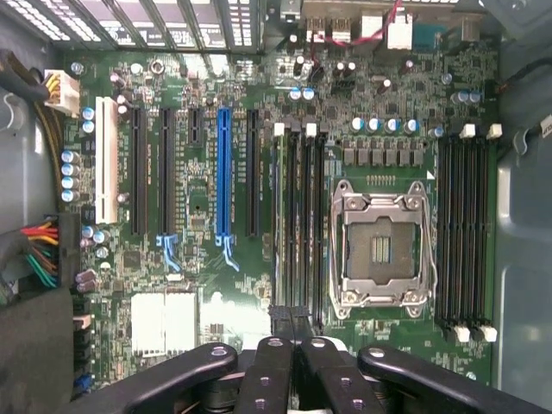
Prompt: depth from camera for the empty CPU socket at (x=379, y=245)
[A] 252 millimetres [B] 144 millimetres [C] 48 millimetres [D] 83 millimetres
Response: [A] 252 millimetres

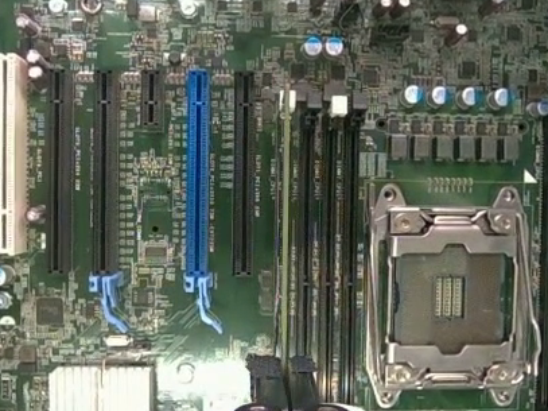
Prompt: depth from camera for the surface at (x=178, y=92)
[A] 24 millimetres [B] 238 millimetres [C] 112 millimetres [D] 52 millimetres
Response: [B] 238 millimetres

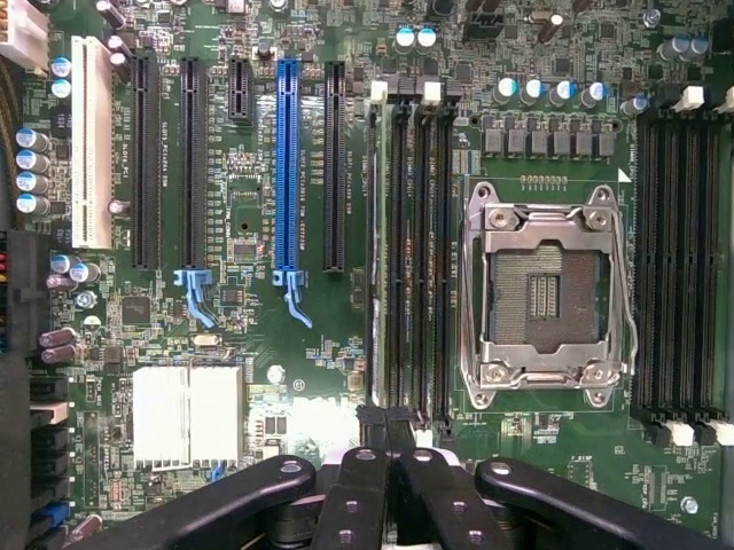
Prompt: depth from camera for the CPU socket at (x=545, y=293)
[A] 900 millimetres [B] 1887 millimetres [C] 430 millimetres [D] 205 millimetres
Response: [D] 205 millimetres

